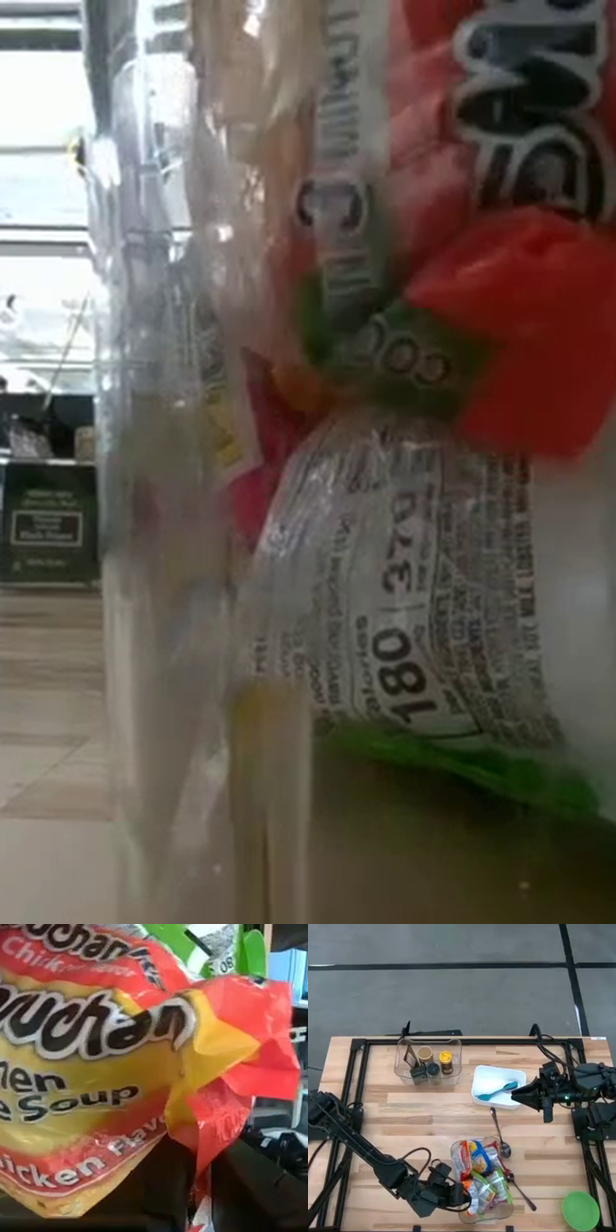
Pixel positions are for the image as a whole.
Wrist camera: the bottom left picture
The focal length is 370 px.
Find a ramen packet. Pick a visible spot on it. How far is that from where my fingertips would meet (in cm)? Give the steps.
Where the fingertips would meet: at (200, 1143), depth ≈ 11.0 cm
Ramen packet: at (84, 1065), depth ≈ 9.0 cm
Ahead = object depth − fingertip depth = 9.0 − 11.0 = -2.0 cm
Right of the fingertips ≈ -3.0 cm
Down from the fingertips ≈ -2.2 cm
Straight-line distance = √(ahead² + right² + down²) = √((-2.0)² + (-3.0)² + (-2.2)²) = 4.2 cm
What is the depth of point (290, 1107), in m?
1.96
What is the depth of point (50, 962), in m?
0.10
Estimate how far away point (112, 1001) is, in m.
0.09
